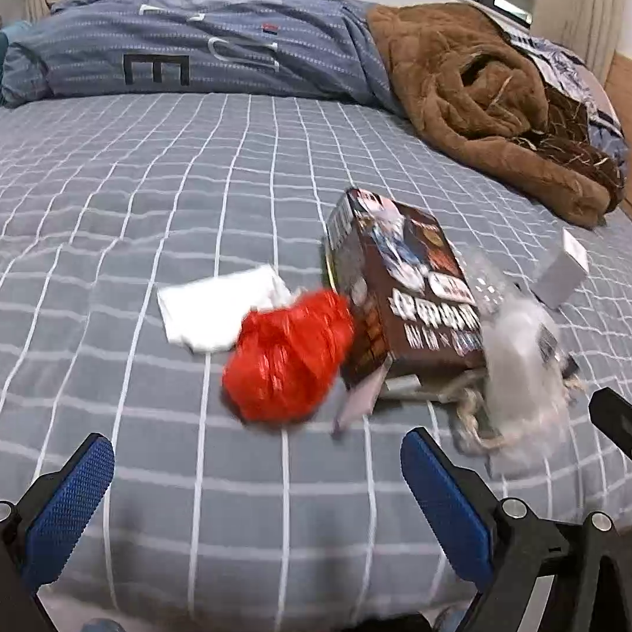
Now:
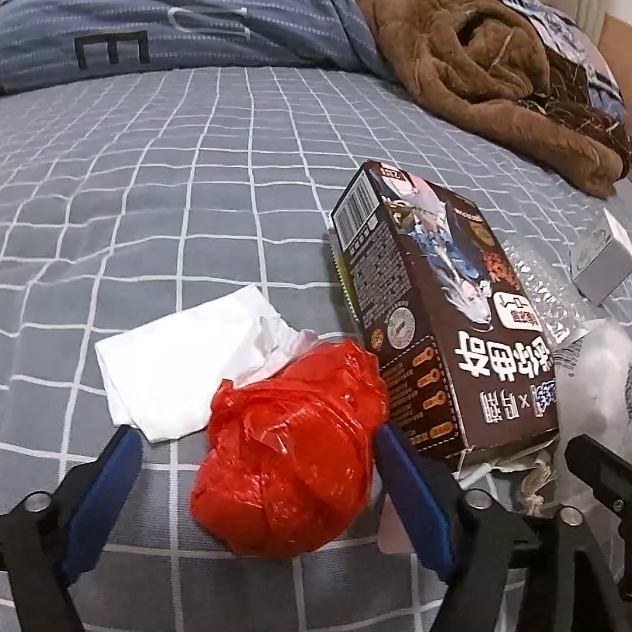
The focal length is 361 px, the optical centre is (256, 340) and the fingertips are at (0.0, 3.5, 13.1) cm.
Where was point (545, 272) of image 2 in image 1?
[488, 270]
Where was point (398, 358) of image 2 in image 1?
[357, 308]
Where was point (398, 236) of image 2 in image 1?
[361, 235]
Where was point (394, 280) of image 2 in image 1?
[357, 262]
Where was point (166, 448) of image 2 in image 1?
[203, 356]
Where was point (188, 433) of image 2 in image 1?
[217, 351]
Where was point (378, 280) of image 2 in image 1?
[349, 263]
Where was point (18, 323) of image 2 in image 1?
[94, 276]
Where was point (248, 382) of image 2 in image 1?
[265, 310]
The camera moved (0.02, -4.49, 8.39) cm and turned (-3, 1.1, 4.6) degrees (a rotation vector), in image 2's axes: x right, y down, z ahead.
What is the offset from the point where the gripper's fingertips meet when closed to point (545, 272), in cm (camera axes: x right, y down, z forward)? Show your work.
In image 1: (488, 270)
Lens distortion: too large to triangulate
Depth: about 17.9 cm
Right of the camera: about 19.2 cm
Down from the camera: about -4.5 cm
From the fingertips = (right, down, depth) - fingertips = (19.2, -4.5, 17.9) - (0.0, 3.5, 13.1) = (19.2, -8.0, 4.8) cm
Between the fingers? no
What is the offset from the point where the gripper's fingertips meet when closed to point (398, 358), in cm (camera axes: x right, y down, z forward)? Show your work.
In image 1: (357, 308)
Lens distortion: small
Without the rotation = (357, 308) rotated by (3, -1.1, -4.6) degrees = (347, 281)
Disparity in y = 281 - 358 = -77 px
Pixels from centre = 281 - 340 = -59 px
Depth = (focal length * move down - pixels from centre * move ahead) / disparity = (361 * (-4.49) - (-59) * 8.39) / (-77) = (-1620.89 - (-495.01)) / (-77) = -1125.88 / (-77) = 14.6 cm
Right of the camera: about 6.0 cm
Down from the camera: about 0.8 cm
From the fingertips = (right, down, depth) - fingertips = (6.0, 0.8, 14.6) - (0.0, 3.5, 13.1) = (6.0, -2.7, 1.5) cm
Between the fingers? no
